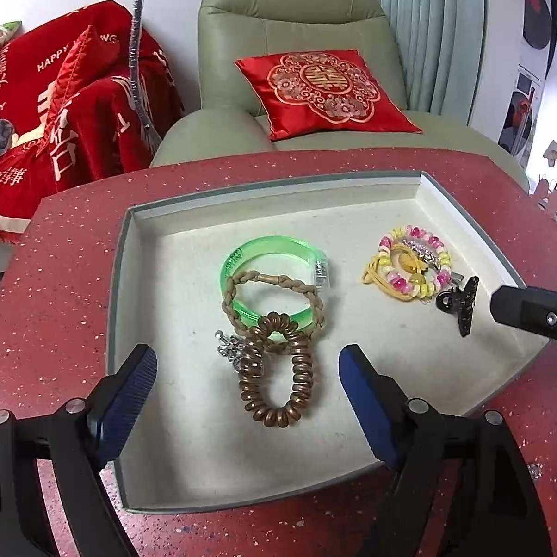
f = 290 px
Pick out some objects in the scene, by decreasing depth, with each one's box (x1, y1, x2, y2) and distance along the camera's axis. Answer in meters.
1. red cushion: [235, 50, 422, 140]; 0.600 m
2. red cushion: [46, 25, 121, 128]; 0.526 m
3. green plastic bracelet: [220, 236, 329, 328]; 0.205 m
4. colorful beaded bracelet: [362, 226, 452, 301]; 0.200 m
5. yellow hair tie: [362, 244, 421, 302]; 0.191 m
6. black hair clip: [435, 276, 479, 337]; 0.161 m
7. brown braided hair tie: [222, 270, 325, 353]; 0.160 m
8. brown spiral hair tie: [238, 312, 314, 428]; 0.144 m
9. white shallow box: [108, 172, 546, 513]; 0.133 m

